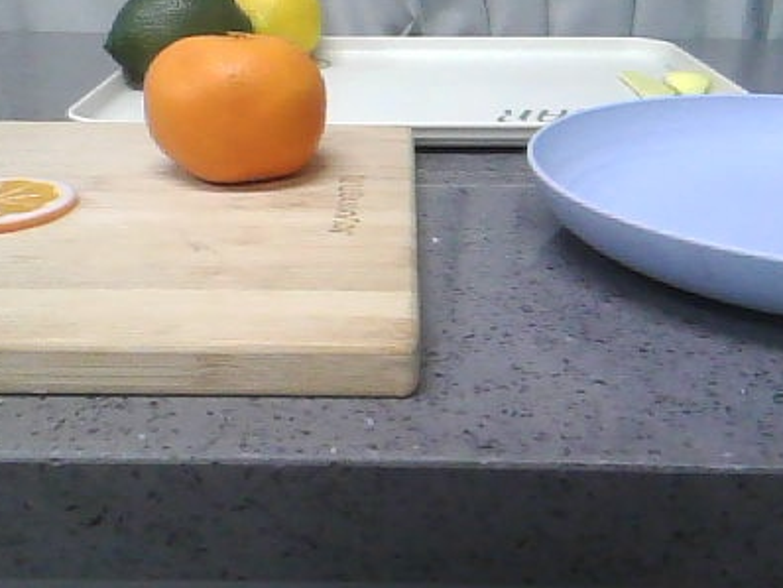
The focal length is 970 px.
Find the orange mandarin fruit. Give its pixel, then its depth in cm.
(217, 107), 36.7 cm
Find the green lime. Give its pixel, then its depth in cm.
(158, 14), 58.8 cm
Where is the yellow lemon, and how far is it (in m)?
(276, 2), 0.644 m
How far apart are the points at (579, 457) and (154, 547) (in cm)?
11.4
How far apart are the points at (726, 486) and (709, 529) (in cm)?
1.3
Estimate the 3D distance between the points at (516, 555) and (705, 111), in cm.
29.4
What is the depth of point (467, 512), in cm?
25.0
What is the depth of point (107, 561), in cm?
25.9
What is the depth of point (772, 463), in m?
0.245
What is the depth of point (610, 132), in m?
0.451
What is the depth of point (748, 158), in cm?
46.4
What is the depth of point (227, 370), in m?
0.267
